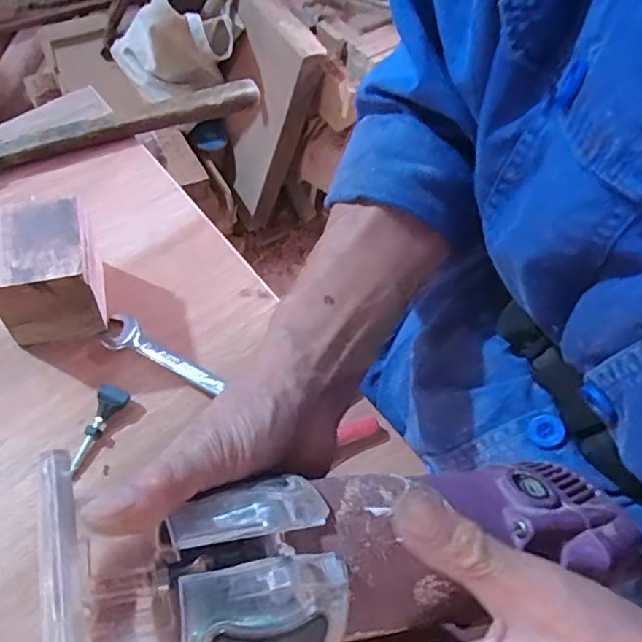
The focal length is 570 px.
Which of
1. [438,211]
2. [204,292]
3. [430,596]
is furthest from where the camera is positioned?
[204,292]

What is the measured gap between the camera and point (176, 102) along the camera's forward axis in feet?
1.864

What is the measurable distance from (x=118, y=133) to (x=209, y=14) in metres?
0.975

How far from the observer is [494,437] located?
352 millimetres

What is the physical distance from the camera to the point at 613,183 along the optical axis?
0.223 metres

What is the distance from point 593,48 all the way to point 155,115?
0.435 meters

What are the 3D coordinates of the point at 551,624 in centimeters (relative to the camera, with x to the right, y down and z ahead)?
(7.7, 10.6, 21.7)

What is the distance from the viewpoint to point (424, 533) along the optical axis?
8.56 inches

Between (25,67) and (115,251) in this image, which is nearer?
(115,251)

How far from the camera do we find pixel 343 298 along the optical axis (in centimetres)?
30.2

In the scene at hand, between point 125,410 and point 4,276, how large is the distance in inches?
5.16

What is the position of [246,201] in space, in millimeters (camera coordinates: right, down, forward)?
(-210, -318, 1519)

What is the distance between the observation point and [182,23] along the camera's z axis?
4.362ft

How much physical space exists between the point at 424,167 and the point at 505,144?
0.053m

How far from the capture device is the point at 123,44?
150.9 cm

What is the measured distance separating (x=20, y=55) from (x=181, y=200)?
207.0cm

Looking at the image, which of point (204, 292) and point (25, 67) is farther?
point (25, 67)

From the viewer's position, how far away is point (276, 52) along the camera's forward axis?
127.6 cm

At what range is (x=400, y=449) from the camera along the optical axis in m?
0.431

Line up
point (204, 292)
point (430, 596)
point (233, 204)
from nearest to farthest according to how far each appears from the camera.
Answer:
point (430, 596), point (204, 292), point (233, 204)

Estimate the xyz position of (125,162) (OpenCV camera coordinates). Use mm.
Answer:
(-197, -160, 547)

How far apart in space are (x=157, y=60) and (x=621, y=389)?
143.5cm

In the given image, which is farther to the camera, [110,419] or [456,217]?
[110,419]
